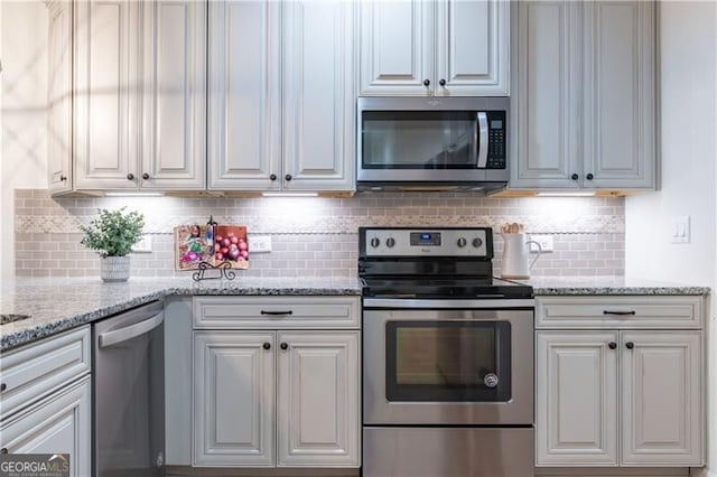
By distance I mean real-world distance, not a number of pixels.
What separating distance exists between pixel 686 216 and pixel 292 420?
2043 mm

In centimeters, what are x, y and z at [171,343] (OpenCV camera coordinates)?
(-85, 48, 204)

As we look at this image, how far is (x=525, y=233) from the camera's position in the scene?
262 centimetres

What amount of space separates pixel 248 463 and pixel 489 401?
1.12 m

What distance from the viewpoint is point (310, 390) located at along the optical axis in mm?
2025

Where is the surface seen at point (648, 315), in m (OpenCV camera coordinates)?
(1.30, 0.34, 2.02)

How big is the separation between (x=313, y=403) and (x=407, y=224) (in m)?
1.11

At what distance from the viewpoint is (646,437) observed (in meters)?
2.03

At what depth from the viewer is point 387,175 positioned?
7.36ft

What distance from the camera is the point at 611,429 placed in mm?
2035

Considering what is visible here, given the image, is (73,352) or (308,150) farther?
(308,150)

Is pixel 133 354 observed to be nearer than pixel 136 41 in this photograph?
Yes

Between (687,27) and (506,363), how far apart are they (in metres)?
1.76

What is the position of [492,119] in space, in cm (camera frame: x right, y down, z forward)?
(67, -59, 224)

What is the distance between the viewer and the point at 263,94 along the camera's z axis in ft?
7.46

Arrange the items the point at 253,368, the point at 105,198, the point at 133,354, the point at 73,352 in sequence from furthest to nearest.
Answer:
the point at 105,198 > the point at 253,368 > the point at 133,354 > the point at 73,352

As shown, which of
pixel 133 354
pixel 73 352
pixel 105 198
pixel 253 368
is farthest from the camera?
pixel 105 198

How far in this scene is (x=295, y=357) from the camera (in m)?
2.03

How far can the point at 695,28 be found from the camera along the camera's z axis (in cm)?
204

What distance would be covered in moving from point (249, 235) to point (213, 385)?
0.89 metres

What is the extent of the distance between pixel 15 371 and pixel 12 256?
193cm

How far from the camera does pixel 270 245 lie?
2600mm
